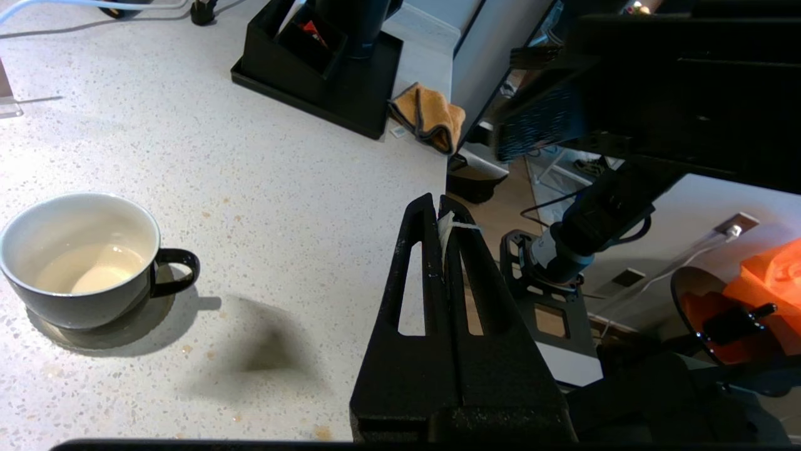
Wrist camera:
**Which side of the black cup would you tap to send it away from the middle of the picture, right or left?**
right

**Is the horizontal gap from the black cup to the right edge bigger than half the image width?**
yes

